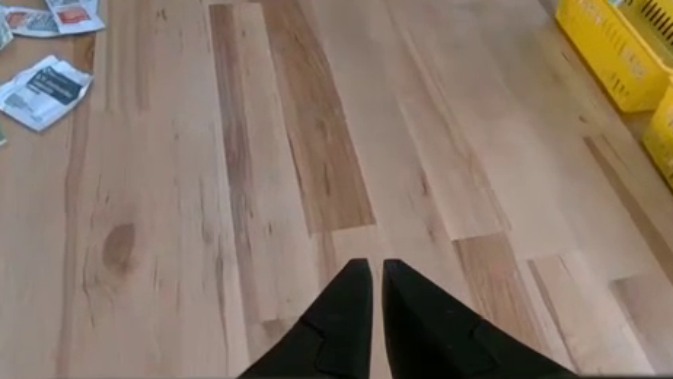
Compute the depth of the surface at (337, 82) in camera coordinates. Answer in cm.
Approximately 36.4 cm.

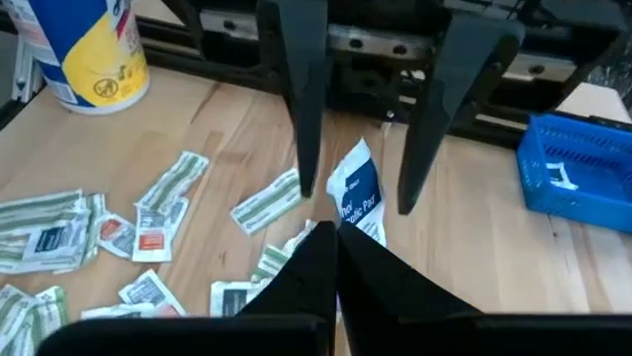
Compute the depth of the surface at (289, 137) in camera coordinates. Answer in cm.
Approximately 43.4 cm.

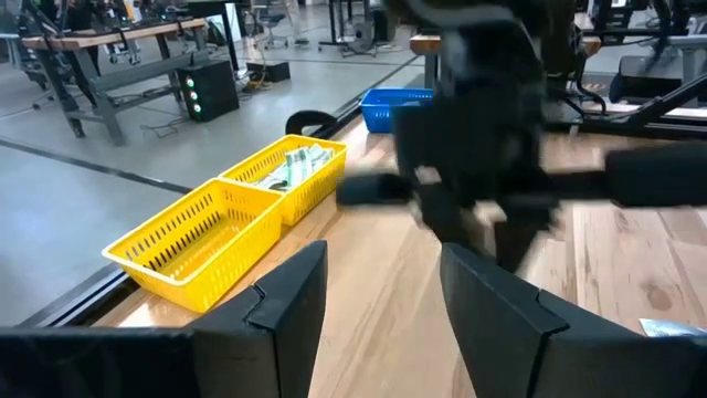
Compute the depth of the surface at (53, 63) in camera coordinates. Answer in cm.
Approximately 294.0 cm.

